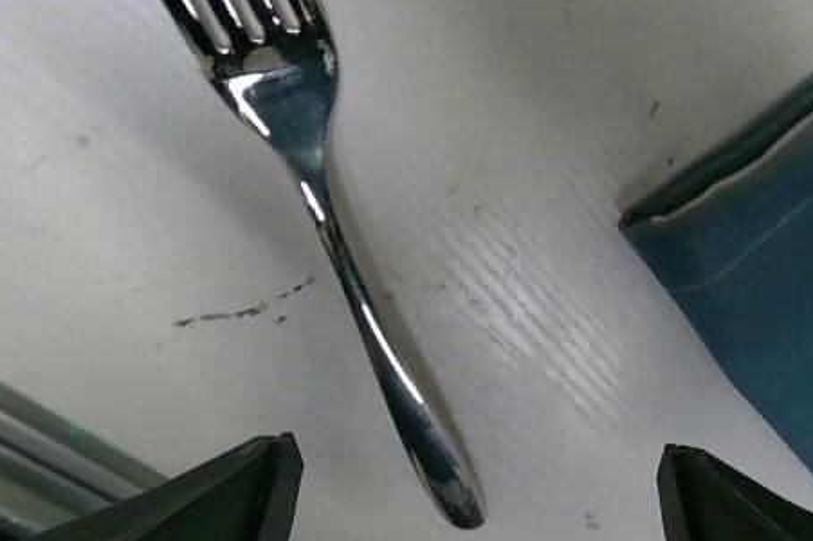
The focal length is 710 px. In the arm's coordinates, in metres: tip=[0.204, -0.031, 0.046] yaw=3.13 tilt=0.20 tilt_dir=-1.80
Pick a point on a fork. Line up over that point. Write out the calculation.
Fork: at (244, 9)
Where the gripper would land: (473, 346)
Gap right in the picture ~ -0.040 m
Gap up in the picture ~ 0.079 m
Picture right, in the arm's axes = (cos(yaw), sin(yaw)) = (cos(3.13), sin(3.13)) = (-1.000, 0.012)
Picture up, in the arm's axes = (-sin(yaw), cos(yaw)) = (-0.012, -1.000)
Move = gap right * picture right + gap up * picture up = -0.040 * (-1.000, 0.012) + 0.079 * (-0.012, -1.000) = (0.039, -0.079) m
Target = tip + move = (0.204, -0.031) + (0.039, -0.079) = (0.243, -0.110) m
Length of the move = sqrt(0.039**2 + (-0.079)**2) = 0.088 m
Lined up before the move (within 0.02 m)? 0.088 >= 0.02, so no
